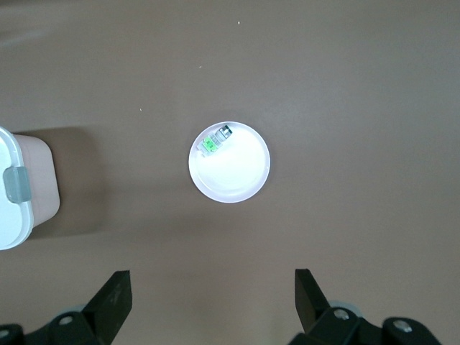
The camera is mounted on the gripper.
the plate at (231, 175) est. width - 7.2 in
